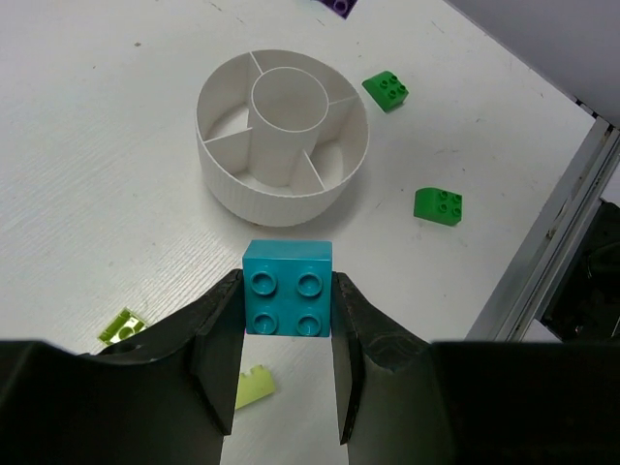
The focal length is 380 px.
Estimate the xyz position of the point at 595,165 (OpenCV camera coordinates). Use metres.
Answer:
(0.402, -0.097, 0.516)

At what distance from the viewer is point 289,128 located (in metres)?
0.374

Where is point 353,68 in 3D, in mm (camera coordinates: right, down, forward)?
(64, -212, 478)

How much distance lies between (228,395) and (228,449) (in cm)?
24.6

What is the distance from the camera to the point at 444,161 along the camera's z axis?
0.457m

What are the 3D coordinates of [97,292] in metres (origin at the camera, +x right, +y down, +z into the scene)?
(-0.181, 0.049, 0.332)

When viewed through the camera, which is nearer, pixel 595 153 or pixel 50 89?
pixel 50 89

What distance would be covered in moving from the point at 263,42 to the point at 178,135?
168mm

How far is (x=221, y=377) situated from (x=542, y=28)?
26.82 inches

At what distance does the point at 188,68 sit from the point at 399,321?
36.0 centimetres

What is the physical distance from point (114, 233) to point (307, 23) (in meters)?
0.354

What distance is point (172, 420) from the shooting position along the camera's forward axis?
64 mm

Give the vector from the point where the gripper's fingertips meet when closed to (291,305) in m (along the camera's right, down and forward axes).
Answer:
(0.001, 0.008, -0.016)

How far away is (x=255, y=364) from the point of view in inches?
13.34

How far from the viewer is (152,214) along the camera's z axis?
365 mm

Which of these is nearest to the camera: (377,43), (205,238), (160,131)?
(205,238)

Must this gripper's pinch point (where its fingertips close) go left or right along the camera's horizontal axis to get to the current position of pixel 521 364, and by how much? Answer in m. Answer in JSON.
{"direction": "right", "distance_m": 0.024}

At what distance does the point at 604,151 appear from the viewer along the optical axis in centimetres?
53.2

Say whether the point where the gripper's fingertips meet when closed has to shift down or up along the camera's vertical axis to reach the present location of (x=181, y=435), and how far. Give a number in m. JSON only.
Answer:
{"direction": "down", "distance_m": 0.020}

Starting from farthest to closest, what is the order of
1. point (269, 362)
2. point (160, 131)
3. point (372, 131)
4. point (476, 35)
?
1. point (476, 35)
2. point (372, 131)
3. point (160, 131)
4. point (269, 362)

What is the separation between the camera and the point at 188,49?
0.437 meters

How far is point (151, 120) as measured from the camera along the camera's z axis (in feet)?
1.306

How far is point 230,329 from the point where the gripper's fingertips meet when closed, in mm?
44

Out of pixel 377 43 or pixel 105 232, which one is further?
pixel 377 43

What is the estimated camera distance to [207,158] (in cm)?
29.8

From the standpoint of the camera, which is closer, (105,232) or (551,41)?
(105,232)

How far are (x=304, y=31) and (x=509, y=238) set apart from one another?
358 mm
